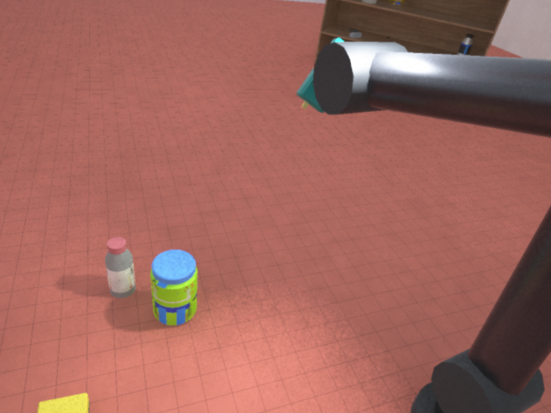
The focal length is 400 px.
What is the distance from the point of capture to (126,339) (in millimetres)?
673

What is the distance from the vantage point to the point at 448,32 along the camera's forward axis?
1.919m

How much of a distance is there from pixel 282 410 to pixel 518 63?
0.547m

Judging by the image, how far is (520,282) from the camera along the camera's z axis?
438 mm

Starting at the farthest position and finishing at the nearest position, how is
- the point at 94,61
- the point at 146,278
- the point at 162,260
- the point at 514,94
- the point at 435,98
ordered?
the point at 94,61
the point at 146,278
the point at 162,260
the point at 435,98
the point at 514,94

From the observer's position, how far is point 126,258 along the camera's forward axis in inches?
27.44

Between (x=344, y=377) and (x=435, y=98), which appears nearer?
(x=435, y=98)

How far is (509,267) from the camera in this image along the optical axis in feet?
3.116

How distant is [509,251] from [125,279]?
0.891 m

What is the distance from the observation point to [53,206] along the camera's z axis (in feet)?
3.009

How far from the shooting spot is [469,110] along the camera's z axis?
16.79 inches

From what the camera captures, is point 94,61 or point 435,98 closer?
point 435,98

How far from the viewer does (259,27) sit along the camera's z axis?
2.533 metres

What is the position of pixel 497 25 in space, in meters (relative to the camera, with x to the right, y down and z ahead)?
(0.899, -0.735, 1.634)

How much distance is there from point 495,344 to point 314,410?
0.285 metres

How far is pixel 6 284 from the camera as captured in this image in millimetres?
730

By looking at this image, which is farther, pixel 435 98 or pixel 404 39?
pixel 404 39

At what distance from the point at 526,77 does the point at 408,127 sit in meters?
1.212

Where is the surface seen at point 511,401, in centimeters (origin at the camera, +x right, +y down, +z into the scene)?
(28.9, 23.9, 49.5)

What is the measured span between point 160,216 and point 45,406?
0.461 meters

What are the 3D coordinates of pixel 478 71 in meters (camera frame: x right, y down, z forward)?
(0.209, -0.139, 0.414)

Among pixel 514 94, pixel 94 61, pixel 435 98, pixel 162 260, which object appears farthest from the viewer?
pixel 94 61

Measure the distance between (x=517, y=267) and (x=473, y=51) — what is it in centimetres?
179.6
